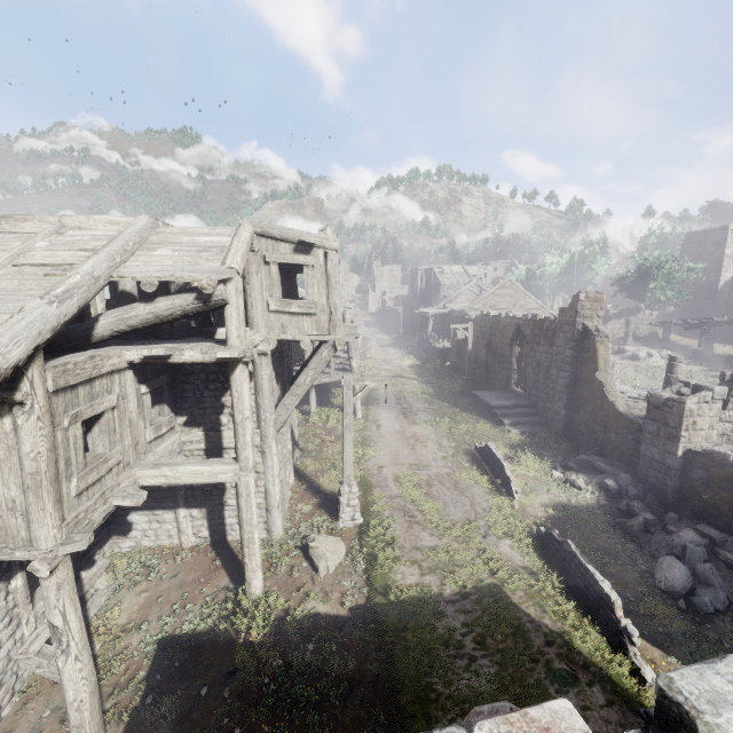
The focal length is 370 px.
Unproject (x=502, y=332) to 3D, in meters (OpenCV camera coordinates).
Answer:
(8.75, -2.18, 23.62)

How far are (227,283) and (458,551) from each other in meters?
9.35

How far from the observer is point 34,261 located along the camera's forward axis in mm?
7605

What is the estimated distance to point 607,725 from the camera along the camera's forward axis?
6.63 m

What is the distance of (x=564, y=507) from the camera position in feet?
41.2

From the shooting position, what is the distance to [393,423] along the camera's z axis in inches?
739

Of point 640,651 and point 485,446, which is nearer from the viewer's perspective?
point 640,651

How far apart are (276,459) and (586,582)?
341 inches

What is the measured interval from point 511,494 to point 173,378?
11.6m

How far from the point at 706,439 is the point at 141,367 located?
654 inches

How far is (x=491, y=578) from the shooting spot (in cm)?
954

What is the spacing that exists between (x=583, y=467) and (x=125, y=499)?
49.8 ft

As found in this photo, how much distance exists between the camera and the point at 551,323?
1856 cm

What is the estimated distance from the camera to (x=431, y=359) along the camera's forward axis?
3772 centimetres

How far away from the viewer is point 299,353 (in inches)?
1240

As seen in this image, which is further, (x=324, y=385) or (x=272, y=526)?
(x=324, y=385)

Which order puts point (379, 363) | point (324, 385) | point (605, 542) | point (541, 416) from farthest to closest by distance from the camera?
1. point (379, 363)
2. point (324, 385)
3. point (541, 416)
4. point (605, 542)

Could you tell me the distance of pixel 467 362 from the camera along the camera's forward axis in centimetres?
2411

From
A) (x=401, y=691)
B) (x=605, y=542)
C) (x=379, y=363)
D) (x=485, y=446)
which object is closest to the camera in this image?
(x=401, y=691)

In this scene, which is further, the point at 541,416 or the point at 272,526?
the point at 541,416

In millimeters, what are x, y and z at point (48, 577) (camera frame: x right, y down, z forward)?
(-5088, 3383, 5867)

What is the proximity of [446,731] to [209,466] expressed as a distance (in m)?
7.44

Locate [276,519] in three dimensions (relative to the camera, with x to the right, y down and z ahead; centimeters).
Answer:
(-272, 463, 1110)
